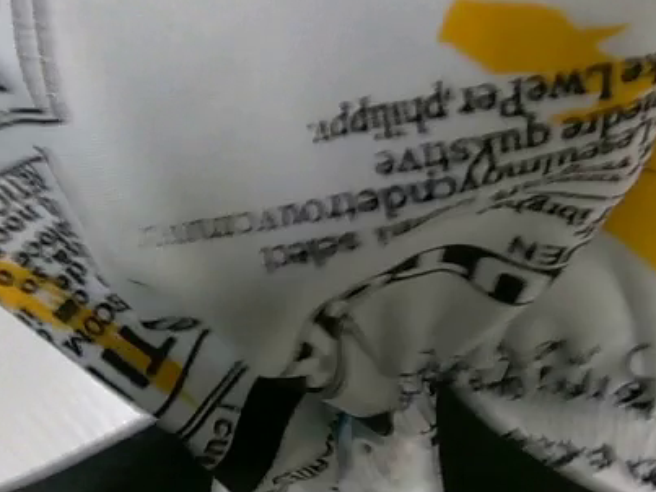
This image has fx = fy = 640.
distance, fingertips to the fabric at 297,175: 83mm
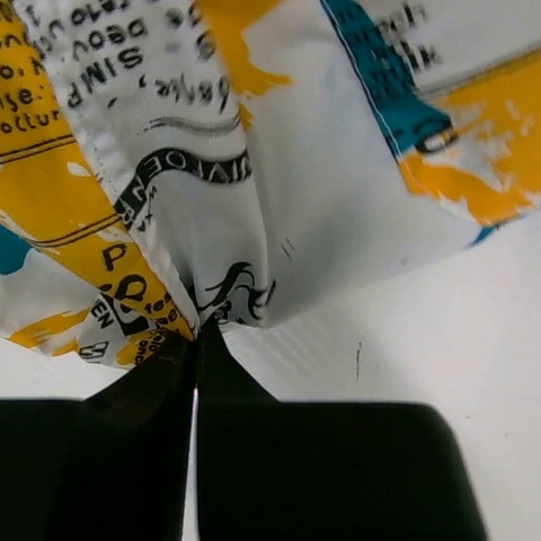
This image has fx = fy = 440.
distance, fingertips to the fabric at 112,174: 57mm
